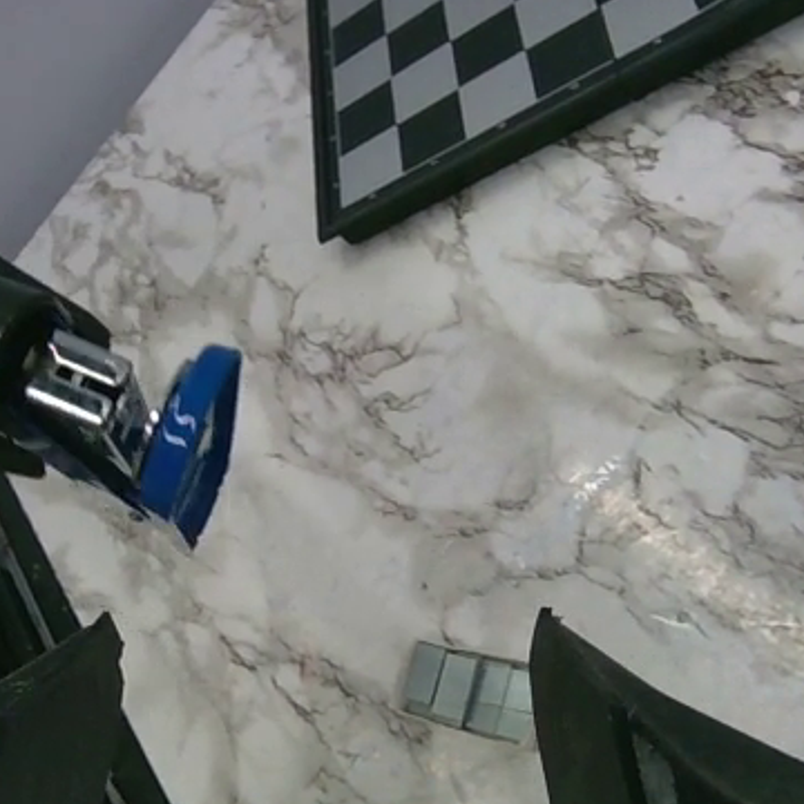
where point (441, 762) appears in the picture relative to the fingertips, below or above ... below
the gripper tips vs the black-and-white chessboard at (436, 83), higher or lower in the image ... lower
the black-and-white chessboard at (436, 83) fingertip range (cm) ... 38.0
